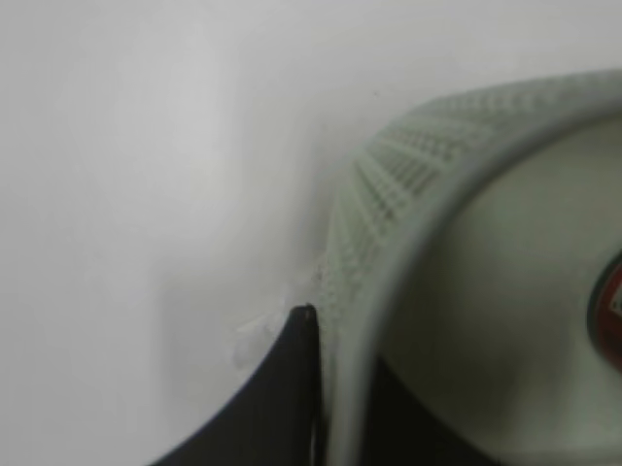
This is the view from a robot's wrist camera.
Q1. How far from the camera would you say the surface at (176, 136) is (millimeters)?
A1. 169mm

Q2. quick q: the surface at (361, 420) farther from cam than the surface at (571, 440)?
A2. nope

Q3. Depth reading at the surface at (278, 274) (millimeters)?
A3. 180mm

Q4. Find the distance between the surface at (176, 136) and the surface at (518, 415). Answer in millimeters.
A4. 155mm

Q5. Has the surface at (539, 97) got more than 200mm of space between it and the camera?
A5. nope

